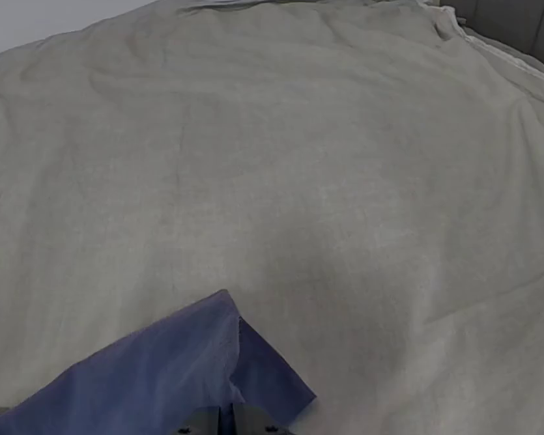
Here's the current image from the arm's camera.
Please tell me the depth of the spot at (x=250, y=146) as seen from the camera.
around 12.6 in

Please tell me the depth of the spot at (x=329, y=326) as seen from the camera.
around 8.3 in

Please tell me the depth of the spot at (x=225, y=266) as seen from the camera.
around 9.4 in

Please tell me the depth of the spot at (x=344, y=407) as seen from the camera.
around 7.1 in

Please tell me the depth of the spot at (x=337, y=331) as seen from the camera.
around 8.2 in

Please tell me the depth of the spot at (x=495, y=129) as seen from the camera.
around 13.1 in

